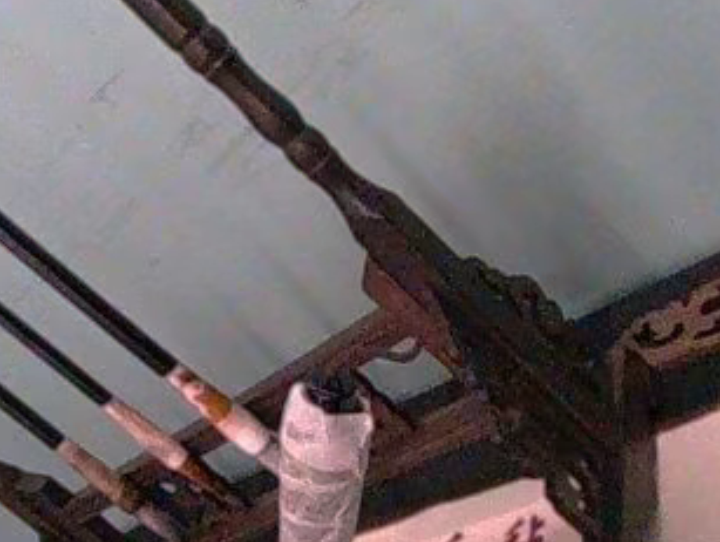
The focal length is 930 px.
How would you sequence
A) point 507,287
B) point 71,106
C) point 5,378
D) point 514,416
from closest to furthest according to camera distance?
point 514,416 → point 507,287 → point 71,106 → point 5,378

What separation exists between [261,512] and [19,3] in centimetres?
24.2

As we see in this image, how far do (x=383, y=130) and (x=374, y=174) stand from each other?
2.4cm

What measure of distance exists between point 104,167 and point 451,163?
170 millimetres

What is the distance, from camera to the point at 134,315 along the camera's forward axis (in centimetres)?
50.7

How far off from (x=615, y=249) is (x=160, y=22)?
227 mm

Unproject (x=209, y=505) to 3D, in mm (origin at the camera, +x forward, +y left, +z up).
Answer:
(390, 65, -101)

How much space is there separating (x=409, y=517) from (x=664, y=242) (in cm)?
15.6

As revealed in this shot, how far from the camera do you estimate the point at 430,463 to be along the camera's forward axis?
416 millimetres

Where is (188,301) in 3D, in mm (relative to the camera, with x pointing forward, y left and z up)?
(489, 92, -16)

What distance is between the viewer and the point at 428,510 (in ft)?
1.294

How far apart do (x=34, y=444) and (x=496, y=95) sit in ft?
1.366

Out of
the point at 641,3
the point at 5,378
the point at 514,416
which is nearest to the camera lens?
the point at 514,416

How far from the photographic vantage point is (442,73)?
36.6 centimetres

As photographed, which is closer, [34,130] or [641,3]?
[641,3]

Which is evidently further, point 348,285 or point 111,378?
point 111,378

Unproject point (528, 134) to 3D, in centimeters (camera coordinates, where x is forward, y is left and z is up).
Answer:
(37.4, -6.6, 5.4)

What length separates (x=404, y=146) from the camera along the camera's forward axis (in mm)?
392

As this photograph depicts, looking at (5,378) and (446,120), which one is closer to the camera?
(446,120)

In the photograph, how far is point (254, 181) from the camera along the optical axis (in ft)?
1.393

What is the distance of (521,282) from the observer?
0.318 m

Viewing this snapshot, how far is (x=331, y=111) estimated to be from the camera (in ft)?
1.275

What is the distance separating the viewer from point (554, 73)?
354mm
